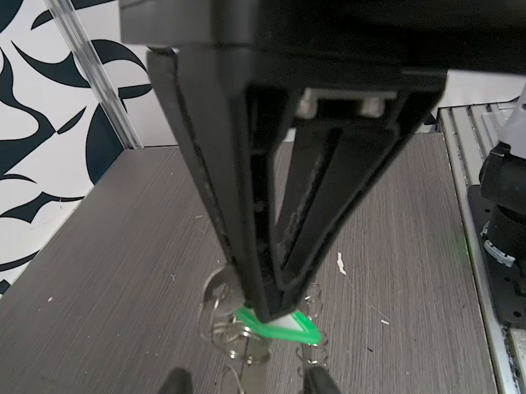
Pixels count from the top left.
Question: how much do we shift the wrist sideways to center the fingers on the green tag
Answer: Right: 0.019 metres

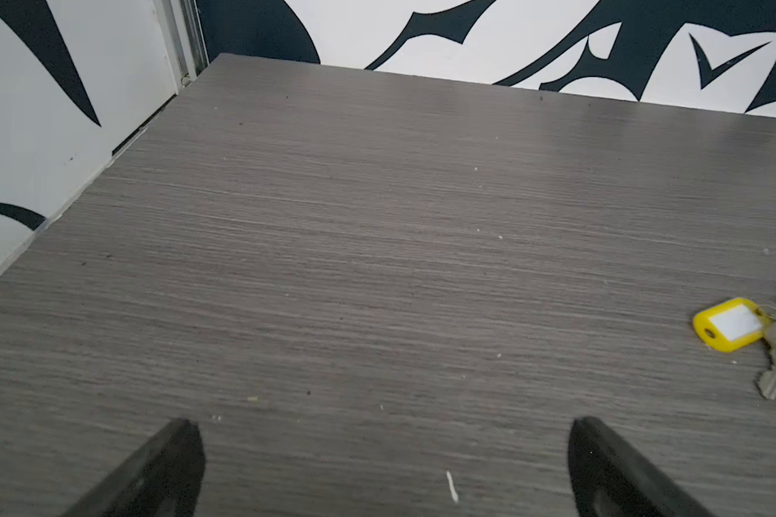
Question: how much do we shift the wrist sideways to center the fingers on the yellow tag
1. right: 0.197 metres
2. left: 0.197 metres
Answer: 1.

